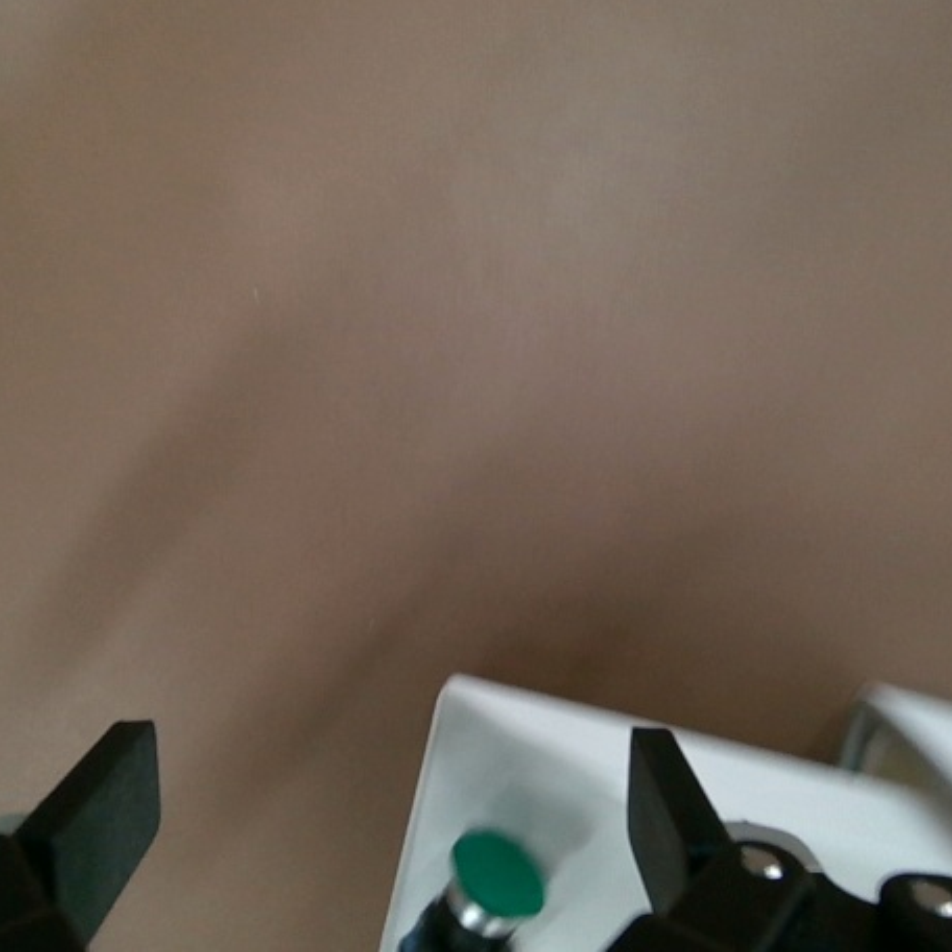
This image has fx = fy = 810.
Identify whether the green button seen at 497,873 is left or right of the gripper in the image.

Right.

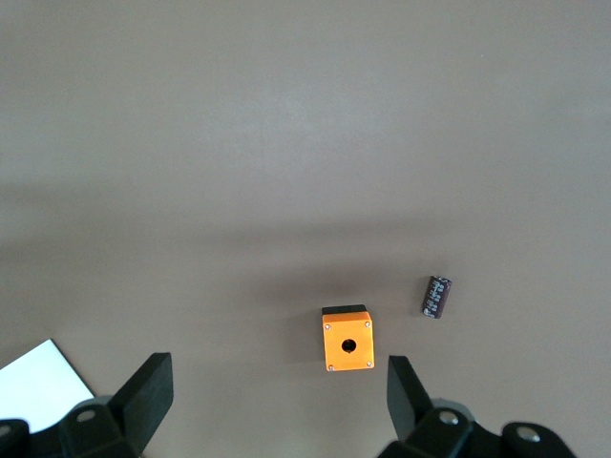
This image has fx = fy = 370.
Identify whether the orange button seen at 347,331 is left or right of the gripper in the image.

Right.

